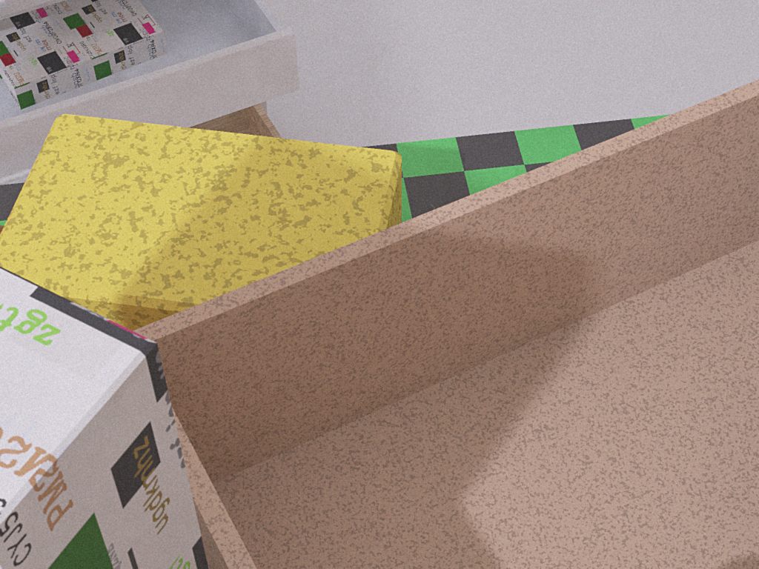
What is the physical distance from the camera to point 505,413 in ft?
1.302

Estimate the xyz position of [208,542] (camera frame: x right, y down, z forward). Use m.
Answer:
(-0.039, 0.058, 0.301)

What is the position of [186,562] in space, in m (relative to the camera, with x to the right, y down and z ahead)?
(-0.035, 0.050, 0.240)

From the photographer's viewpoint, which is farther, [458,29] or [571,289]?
[458,29]

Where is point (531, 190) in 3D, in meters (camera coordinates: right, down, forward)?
(0.041, -0.025, 0.358)

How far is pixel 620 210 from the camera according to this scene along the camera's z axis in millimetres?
387

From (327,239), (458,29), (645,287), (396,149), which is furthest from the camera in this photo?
(458,29)

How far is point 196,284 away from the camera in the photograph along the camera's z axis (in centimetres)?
38.5

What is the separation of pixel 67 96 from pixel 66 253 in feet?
3.585

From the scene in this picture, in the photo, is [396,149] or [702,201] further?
[396,149]

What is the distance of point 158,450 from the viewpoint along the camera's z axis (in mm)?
212

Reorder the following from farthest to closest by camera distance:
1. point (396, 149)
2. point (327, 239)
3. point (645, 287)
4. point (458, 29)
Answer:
point (458, 29), point (396, 149), point (645, 287), point (327, 239)

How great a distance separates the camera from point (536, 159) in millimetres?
471

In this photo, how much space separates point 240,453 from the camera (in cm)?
37.8

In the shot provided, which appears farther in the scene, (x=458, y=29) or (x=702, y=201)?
(x=458, y=29)

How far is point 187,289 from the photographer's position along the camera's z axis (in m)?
0.384

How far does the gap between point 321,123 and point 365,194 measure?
131.0 centimetres

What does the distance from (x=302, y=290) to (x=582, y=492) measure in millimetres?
104

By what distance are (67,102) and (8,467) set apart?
46.63 inches

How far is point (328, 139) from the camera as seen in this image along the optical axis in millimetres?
1684

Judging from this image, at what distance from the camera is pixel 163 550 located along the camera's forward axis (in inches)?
9.01

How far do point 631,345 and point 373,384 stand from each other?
0.277 feet

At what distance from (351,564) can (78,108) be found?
1.033 meters
